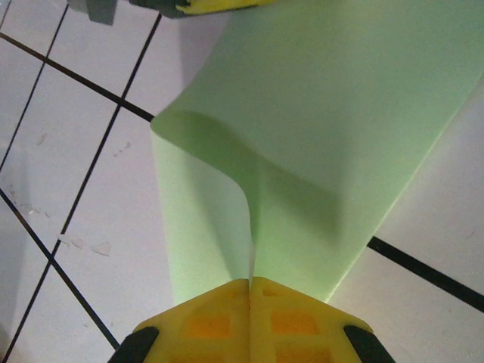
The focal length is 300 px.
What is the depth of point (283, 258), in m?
0.099
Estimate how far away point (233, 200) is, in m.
0.108
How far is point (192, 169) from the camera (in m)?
0.119
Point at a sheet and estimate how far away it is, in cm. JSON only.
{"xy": [302, 151], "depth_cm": 10.1}
